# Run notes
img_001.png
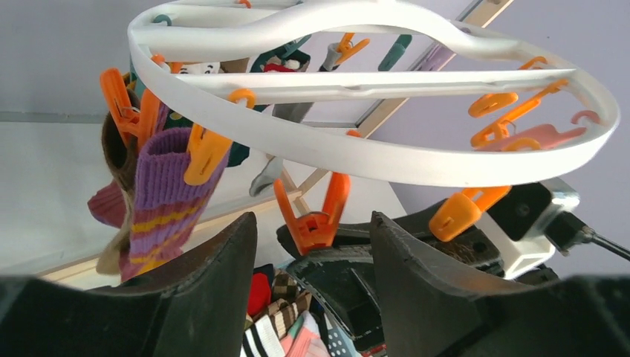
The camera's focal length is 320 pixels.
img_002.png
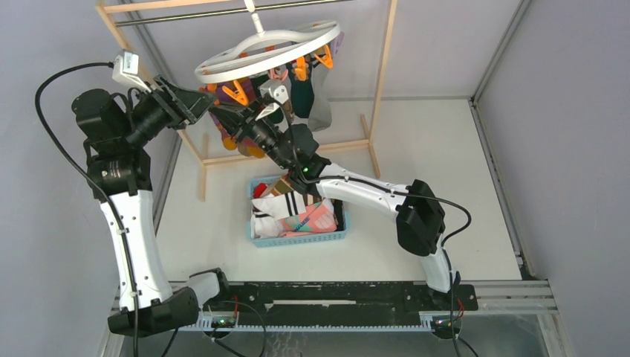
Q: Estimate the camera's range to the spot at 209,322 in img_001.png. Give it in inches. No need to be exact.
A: Roughly 3 inches.
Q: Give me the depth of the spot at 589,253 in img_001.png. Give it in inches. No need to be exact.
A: Estimated at 29 inches.
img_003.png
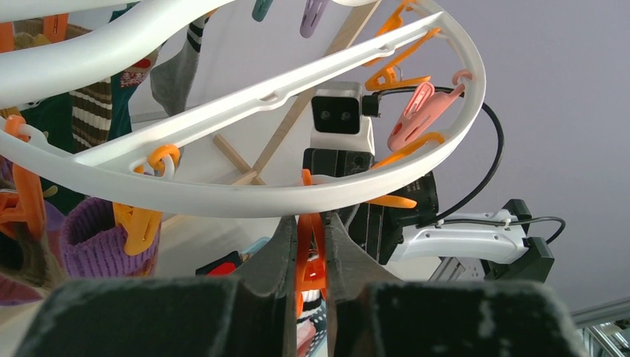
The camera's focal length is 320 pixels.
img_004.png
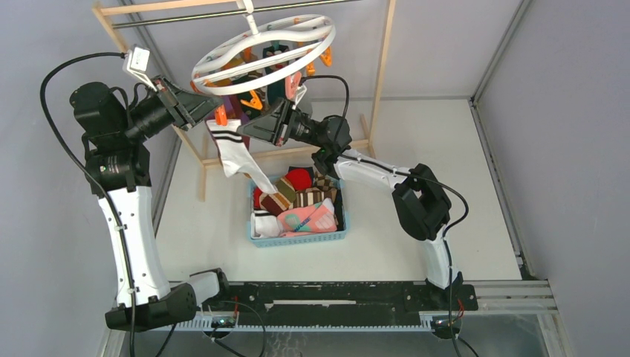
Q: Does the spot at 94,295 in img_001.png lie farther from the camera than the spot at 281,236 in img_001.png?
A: No
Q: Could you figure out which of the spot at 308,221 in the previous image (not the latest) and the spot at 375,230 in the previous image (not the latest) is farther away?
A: The spot at 375,230 in the previous image (not the latest) is the more distant one.
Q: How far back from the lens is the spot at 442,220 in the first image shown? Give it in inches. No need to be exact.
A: Close to 7 inches.
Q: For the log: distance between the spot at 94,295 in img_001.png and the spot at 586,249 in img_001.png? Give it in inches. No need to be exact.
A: Somewhere around 38 inches.
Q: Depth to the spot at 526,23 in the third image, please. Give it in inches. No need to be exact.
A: I'd estimate 28 inches.
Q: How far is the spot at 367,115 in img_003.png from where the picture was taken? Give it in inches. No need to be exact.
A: 11 inches or so.
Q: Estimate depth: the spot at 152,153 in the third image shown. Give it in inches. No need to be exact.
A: Approximately 5 inches.
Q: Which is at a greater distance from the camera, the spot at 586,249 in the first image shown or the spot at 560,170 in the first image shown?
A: The spot at 586,249 in the first image shown is farther.
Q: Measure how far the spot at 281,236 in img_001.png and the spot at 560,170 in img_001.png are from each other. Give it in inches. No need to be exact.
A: Approximately 5 inches.
